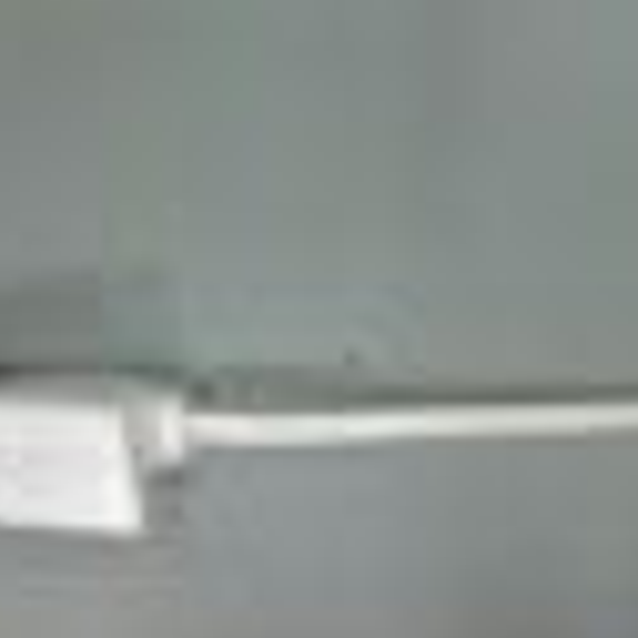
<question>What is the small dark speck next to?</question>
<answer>The dark speck is on the grey surface, just above the white cord.</answer>
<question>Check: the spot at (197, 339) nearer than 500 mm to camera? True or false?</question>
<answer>True.</answer>
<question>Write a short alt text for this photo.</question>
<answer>A blurry close-up of a white cord and its attached end piece on a plain grey surface.</answer>
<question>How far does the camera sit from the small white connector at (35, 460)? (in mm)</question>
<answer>334 mm.</answer>
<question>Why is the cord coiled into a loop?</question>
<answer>The cord isn't coiled; it runs nearly straight across the surface.</answer>
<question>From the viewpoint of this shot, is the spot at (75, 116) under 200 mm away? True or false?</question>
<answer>False.</answer>
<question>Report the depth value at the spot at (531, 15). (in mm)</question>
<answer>308 mm.</answer>
